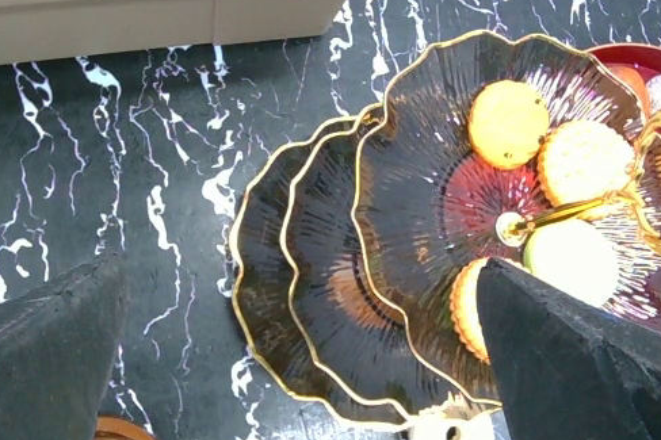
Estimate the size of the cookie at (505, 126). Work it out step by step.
Physical size ≈ 4.2 cm
Endpoints: (488, 162), (526, 84)
Size in the image = √((526 - 488)² + (162 - 84)²) = 87 px
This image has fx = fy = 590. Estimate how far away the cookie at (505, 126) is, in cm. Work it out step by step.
Depth = focal length × physical size / size in the image = 590 × 4.2 / 87 = 28.5 cm
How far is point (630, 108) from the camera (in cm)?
28.5
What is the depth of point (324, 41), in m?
0.534
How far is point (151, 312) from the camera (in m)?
0.467
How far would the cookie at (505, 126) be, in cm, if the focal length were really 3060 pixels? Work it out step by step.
Depth = focal length × physical size / size in the image = 3060 × 4.2 / 87 = 147.7 cm
